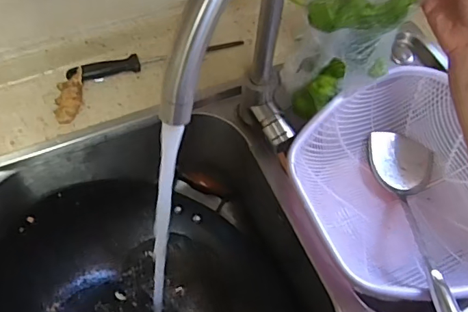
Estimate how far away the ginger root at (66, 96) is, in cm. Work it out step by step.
Endpoints: (73, 69), (66, 125)
Actual size ≈ 7.3 cm
Size in the image = √((73 − 66)² + (125 − 69)²) = 56 px
Focal length ≈ 470 px
Distance = focal length × actual size ÷ size in the image = 470 × 7.3 ÷ 56 = 61.3 cm
